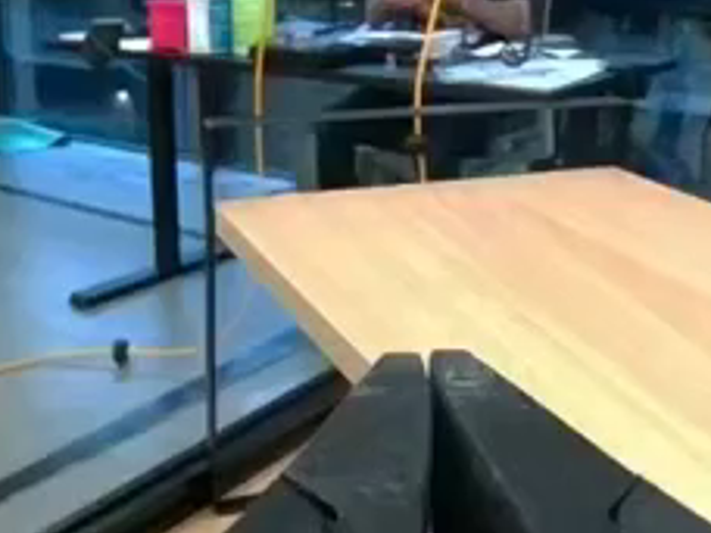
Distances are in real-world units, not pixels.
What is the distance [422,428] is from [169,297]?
115.82 inches

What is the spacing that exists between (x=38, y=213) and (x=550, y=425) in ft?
12.54

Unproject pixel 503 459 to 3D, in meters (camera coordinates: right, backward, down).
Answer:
(0.011, -0.079, 0.015)

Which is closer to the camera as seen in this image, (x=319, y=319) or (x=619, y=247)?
(x=319, y=319)

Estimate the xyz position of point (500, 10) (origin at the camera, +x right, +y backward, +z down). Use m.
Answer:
(0.394, -2.759, -0.701)

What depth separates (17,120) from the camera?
461.3 centimetres

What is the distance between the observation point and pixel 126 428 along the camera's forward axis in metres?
2.22

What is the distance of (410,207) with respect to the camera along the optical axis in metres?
0.42

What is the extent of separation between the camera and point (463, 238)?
377 mm

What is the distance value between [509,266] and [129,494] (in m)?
0.20

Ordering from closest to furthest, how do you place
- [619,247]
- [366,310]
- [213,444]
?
[366,310], [619,247], [213,444]

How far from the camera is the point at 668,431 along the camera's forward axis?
0.779 feet

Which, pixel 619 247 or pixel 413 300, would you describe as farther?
pixel 619 247

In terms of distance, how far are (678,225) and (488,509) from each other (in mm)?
341

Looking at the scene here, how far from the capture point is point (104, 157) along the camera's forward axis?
434.2cm

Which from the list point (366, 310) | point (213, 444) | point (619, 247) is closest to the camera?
point (366, 310)

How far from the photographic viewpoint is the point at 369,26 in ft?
8.71

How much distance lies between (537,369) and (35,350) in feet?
8.10

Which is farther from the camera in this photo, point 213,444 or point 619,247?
point 213,444

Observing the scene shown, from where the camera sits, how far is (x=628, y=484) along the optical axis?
0.246ft

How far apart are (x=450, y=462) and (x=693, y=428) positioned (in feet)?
0.55

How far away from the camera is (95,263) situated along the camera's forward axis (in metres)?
3.21

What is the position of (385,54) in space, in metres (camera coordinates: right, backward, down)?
(0.066, -2.294, -0.484)
